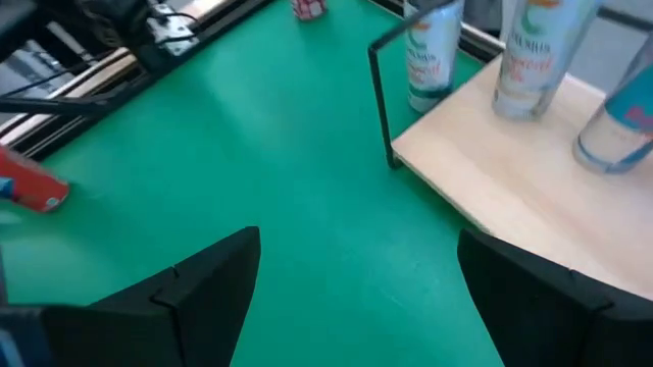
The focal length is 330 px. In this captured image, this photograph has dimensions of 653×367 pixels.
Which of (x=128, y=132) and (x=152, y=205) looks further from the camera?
(x=128, y=132)

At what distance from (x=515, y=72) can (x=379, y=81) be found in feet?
0.431

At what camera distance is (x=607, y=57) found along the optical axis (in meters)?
1.416

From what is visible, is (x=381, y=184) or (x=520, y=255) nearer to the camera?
(x=520, y=255)

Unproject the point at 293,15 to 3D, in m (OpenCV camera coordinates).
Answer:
(-0.070, -0.332, 0.647)

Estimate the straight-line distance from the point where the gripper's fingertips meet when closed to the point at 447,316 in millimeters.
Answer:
270

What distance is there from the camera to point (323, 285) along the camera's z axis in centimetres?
37.5

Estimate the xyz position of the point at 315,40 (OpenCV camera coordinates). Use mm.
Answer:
(-24, -260, 594)

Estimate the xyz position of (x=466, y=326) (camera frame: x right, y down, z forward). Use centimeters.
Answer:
(13.4, 13.8, 32.2)

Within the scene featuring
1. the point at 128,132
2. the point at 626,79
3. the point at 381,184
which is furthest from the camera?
the point at 128,132

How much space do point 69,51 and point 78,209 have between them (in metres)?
0.830

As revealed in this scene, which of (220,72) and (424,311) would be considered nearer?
(424,311)

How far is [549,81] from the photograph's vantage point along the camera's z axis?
11.97 inches

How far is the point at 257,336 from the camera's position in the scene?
363mm

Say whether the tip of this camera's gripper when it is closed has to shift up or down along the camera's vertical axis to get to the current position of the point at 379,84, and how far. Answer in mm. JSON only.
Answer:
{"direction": "up", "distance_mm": 110}

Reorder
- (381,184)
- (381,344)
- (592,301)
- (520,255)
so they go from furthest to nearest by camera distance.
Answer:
(381,184)
(381,344)
(520,255)
(592,301)

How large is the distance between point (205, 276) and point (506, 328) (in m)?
0.074

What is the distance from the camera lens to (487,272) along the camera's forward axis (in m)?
0.090

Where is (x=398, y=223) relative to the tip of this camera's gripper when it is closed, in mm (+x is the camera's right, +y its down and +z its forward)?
(71, 26, 281)

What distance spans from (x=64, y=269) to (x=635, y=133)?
2.204 feet

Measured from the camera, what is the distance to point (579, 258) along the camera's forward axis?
28.5 cm

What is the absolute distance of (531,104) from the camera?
33.2 cm

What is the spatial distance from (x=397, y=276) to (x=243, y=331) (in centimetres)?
18.2

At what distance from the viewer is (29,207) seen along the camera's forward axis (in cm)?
50.4

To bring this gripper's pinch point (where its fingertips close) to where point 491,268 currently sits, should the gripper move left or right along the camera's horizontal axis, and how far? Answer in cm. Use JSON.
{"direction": "right", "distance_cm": 3.3}

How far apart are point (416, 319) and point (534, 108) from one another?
24.7 cm

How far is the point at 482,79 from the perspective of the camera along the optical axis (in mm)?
397
